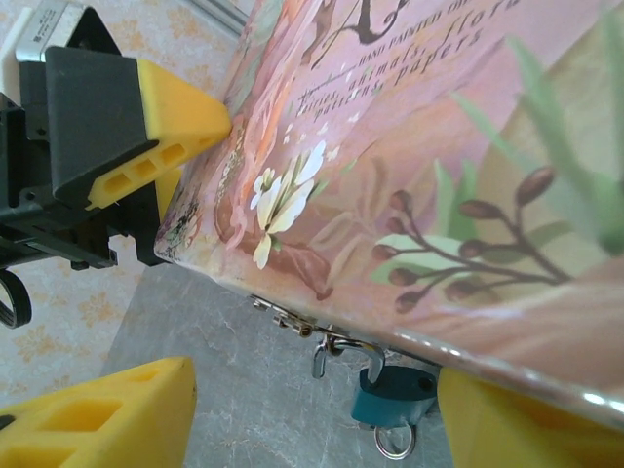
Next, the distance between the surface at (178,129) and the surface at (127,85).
2.4 centimetres.
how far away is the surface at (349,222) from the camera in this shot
6.9 centimetres.
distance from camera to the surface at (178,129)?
13.9 centimetres.
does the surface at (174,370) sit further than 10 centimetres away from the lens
Nope.
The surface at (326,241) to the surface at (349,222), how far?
0.7 centimetres.
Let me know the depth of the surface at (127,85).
13.7 centimetres.
